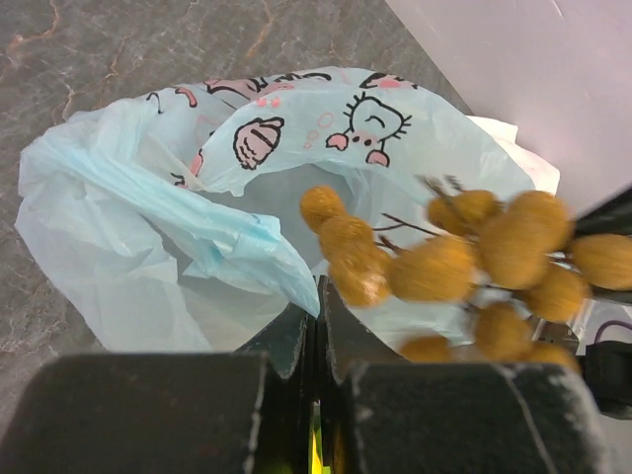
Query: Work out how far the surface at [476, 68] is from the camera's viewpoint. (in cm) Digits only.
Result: 65.2
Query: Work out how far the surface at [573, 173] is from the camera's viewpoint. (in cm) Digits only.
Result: 67.1
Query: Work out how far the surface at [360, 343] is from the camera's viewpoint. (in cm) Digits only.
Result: 8.5
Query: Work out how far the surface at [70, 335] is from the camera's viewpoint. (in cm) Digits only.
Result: 33.2
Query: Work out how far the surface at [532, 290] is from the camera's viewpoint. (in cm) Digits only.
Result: 14.1
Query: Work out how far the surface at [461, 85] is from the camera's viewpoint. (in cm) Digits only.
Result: 68.6
